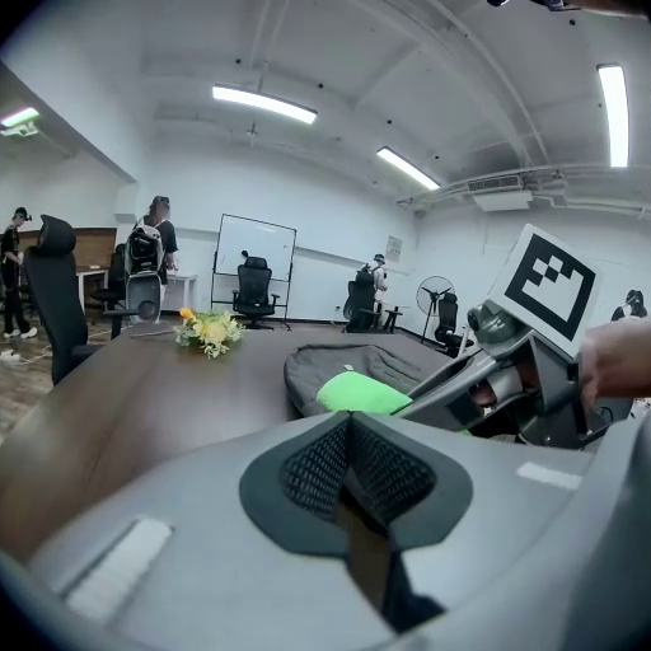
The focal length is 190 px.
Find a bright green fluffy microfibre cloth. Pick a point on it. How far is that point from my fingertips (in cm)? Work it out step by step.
Where the fingertips would meet: pixel (360, 407), depth ≈ 11.0 cm
Bright green fluffy microfibre cloth: pixel (349, 392), depth ≈ 16.3 cm
Ahead = object depth - fingertip depth = 16.3 - 11.0 = 5.3 cm
Right of the fingertips ≈ -0.6 cm
Down from the fingertips ≈ 1.1 cm
Distance = sqrt(ahead^2 + right^2 + down^2) = sqrt(5.3^2 + (-0.6)^2 + 1.1^2) = 5.4 cm
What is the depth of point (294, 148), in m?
2.438
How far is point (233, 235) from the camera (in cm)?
247.6
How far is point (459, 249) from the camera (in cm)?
348.3
